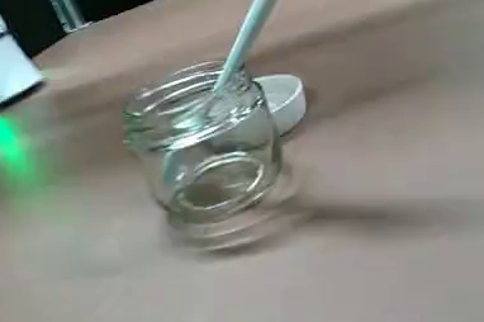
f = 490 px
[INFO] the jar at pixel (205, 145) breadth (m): 0.079
